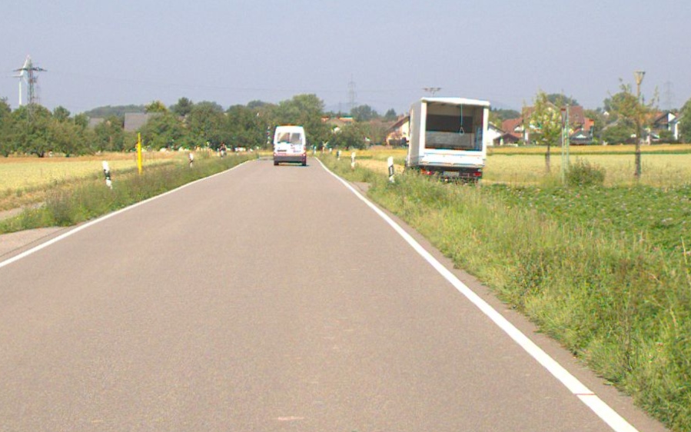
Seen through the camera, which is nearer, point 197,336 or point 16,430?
point 16,430

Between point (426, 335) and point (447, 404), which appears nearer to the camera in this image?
point (447, 404)

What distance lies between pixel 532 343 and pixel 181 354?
2924 mm

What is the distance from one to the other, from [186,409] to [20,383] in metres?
2.27

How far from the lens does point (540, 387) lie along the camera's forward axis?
52.8 feet

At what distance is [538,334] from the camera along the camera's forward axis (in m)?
20.5

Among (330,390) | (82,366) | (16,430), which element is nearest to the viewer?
(16,430)

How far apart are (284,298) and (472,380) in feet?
27.4

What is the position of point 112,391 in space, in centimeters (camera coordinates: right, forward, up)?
(-139, 1573, -104)

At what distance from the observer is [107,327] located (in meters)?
21.0

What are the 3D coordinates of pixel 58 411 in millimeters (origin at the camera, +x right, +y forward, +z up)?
(-1604, 14765, -1089)

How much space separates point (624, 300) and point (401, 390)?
4.21 metres

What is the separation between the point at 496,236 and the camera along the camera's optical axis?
35.4 m

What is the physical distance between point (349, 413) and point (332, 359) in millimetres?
3499

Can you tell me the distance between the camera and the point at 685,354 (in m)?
15.8

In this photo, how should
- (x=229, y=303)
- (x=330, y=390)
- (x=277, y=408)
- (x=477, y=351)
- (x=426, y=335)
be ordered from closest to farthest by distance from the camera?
(x=277, y=408), (x=330, y=390), (x=477, y=351), (x=426, y=335), (x=229, y=303)

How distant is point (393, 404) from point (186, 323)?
6.50 meters

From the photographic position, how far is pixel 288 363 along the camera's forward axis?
17.6m

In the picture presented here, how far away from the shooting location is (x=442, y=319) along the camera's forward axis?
22.0 meters

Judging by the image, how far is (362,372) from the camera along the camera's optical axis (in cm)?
1709

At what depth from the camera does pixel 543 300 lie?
2313cm

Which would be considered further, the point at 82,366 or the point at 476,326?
the point at 476,326

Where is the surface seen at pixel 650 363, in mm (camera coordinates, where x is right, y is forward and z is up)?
(1869, 16160, -895)
